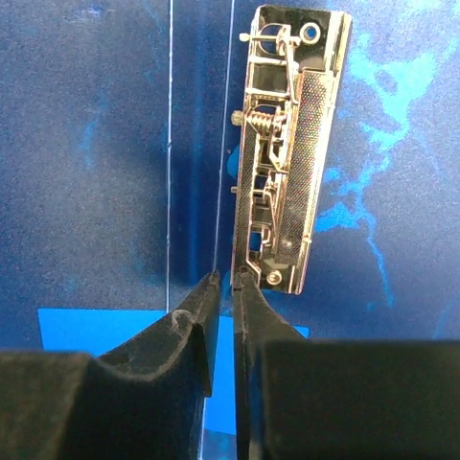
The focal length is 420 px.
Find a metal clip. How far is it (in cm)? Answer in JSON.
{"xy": [297, 37], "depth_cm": 12.2}
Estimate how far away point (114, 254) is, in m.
0.164
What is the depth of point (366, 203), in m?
0.150
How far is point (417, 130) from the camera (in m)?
0.138
